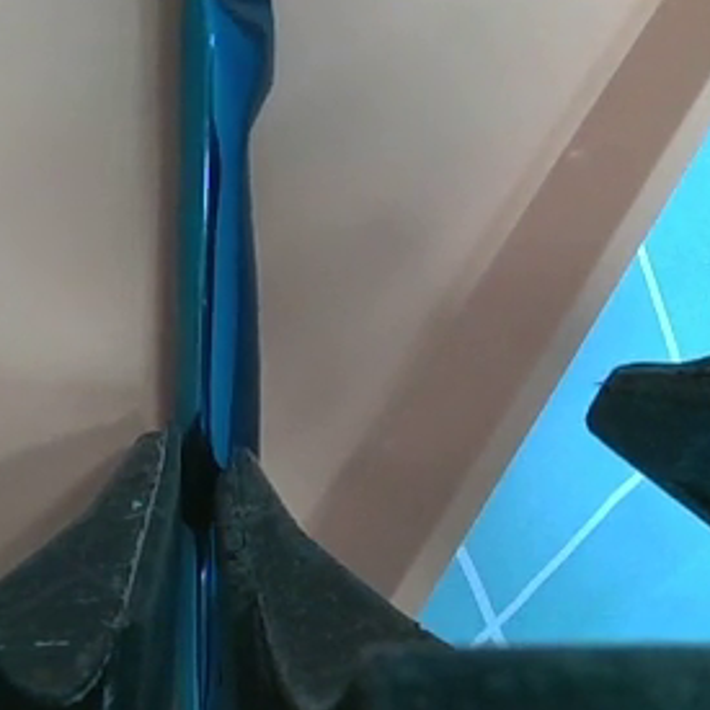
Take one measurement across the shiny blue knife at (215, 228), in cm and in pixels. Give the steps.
Physical size ~ 1.1 cm
Edge pixels: (180, 228), (252, 230)
Apparent size = sqrt((252 - 180)**2 + (230 - 228)**2) = 72 px
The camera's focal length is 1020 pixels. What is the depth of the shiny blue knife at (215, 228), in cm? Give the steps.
Distance from the camera = focal length * physical size / apparent size = 1020 * 1.1 / 72 = 15.6 cm
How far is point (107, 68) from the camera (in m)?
0.146
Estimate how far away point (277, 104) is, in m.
0.162
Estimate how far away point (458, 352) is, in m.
0.180
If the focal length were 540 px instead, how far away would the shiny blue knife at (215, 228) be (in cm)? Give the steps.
Distance from the camera = focal length * physical size / apparent size = 540 * 1.1 / 72 = 8.2 cm
